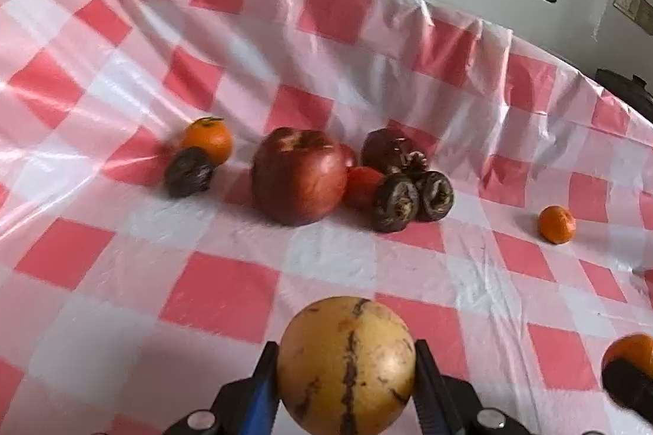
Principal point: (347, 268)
Operator: Write the position of the red apple relative to the camera as x, y, z, in cm, using the axes x right, y down, z forward.
Robot: (-3.0, -5.3, 21.9)
Operator: Where is the lone mandarin located with respect to the camera? Answer as x, y, z in cm, with axes x right, y down, z forward.
Robot: (21.1, -3.8, 32.2)
